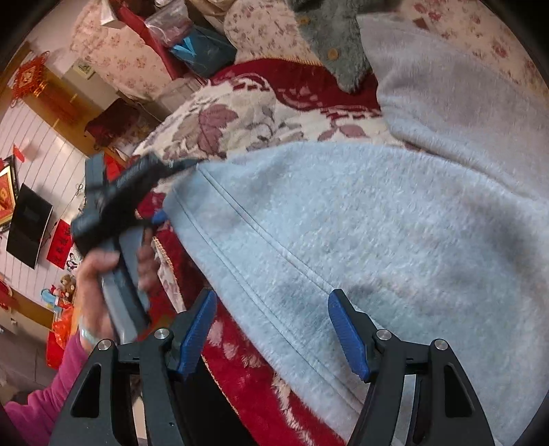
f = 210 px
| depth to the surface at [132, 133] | 98 centimeters. |
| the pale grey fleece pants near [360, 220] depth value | 15 centimeters. |
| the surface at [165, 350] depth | 7 centimeters. |
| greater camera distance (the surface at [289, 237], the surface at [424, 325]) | The surface at [289, 237]. |
